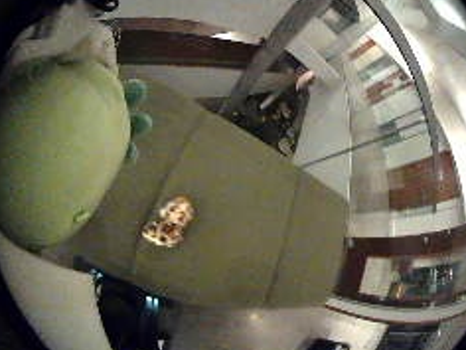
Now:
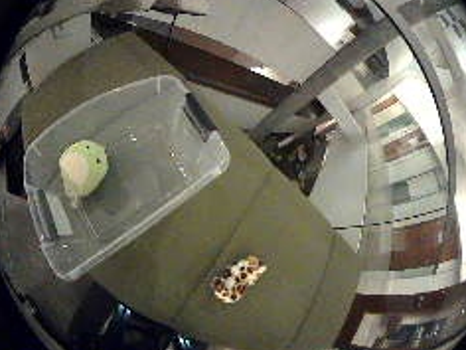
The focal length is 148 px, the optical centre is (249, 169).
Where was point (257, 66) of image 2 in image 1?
[220, 32]
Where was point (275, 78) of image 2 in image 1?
[245, 40]
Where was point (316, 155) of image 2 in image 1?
[300, 109]
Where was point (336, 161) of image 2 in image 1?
[318, 110]
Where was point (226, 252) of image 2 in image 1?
[160, 197]
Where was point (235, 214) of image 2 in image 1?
[165, 158]
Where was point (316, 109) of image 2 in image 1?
[292, 63]
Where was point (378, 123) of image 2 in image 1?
[358, 68]
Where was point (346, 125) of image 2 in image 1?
[323, 74]
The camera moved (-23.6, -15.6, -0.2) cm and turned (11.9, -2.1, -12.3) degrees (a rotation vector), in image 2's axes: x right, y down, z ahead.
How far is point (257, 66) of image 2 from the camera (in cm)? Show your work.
Match in image 1: (220, 32)
Lens distortion: too large to triangulate
Estimated depth ≈ 429.7 cm
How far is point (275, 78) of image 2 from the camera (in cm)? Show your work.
Match in image 1: (245, 40)
Lens distortion: too large to triangulate
Estimated depth ≈ 467.5 cm
